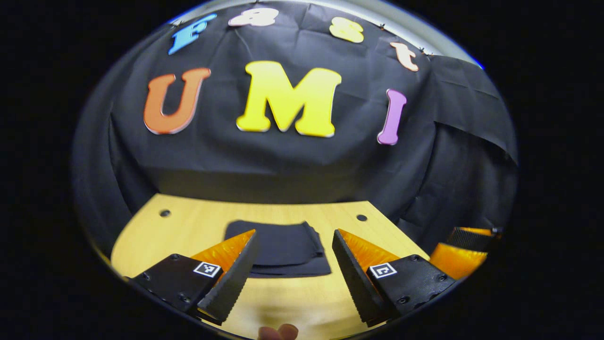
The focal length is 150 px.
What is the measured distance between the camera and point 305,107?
1.564 ft

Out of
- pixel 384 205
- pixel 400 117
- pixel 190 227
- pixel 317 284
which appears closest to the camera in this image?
pixel 317 284

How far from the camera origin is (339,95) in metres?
0.478

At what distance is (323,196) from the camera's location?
647 mm

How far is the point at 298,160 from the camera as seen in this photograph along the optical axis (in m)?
0.541

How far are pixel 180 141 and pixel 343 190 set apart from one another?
72.8cm

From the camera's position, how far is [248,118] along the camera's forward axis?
18.21 inches

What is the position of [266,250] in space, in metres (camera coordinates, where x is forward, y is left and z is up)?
(0.384, 0.101, -0.261)

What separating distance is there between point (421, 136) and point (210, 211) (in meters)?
1.125

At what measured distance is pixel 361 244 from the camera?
0.104m

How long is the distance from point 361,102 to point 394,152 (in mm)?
323

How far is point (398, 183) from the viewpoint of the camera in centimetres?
70.1

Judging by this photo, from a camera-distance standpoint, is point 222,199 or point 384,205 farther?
point 384,205

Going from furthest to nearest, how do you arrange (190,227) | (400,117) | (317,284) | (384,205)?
(384,205) → (400,117) → (190,227) → (317,284)

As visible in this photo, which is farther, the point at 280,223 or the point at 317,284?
the point at 280,223

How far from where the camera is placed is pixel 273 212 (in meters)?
0.596

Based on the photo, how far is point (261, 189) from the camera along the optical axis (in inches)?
22.58

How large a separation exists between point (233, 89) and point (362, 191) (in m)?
0.737

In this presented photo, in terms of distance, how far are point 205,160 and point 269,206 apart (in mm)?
339

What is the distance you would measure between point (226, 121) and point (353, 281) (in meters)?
0.558

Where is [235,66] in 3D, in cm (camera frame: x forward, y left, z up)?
(38.2, 23.6, 43.8)

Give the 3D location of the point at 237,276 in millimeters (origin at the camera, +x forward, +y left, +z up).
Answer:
(73, 43, -79)
